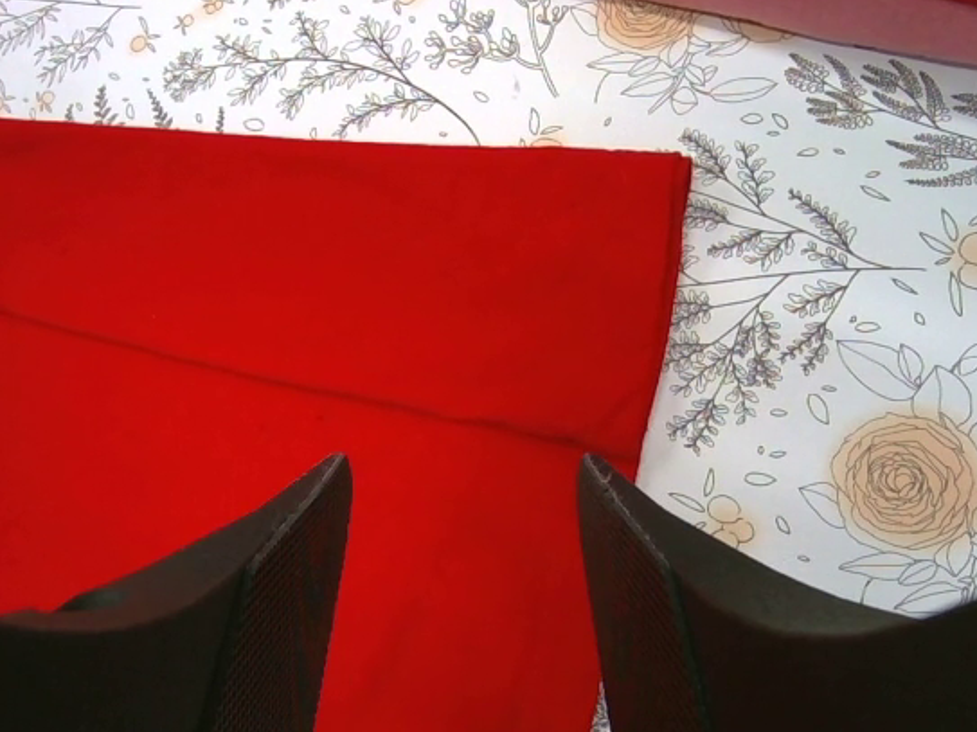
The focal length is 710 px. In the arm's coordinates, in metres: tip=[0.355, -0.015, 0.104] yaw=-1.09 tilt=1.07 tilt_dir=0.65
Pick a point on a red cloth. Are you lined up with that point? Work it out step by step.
Red cloth: pixel (146, 322)
Spot straight below the gripper: (547, 483)
Offset right in the picture ≈ -0.166 m
Offset up in the picture ≈ 0.066 m
Picture right, in the arm's axes = (cos(yaw), sin(yaw)) = (cos(-1.09), sin(-1.09)) = (0.462, -0.887)
Picture up, in the arm's axes = (-sin(yaw), cos(yaw)) = (0.887, 0.462)
Move = offset right · picture right + offset up · picture up = -0.166 · (0.462, -0.887) + 0.066 · (0.887, 0.462) = (-0.018, 0.178) m
Target = tip + move = (0.355, -0.015) + (-0.018, 0.178) = (0.337, 0.163) m
Length of the move = √((-0.018)² + 0.178²) = 0.179 m
Lined up (within 0.02 m)? 0.179 ≥ 0.02, so no
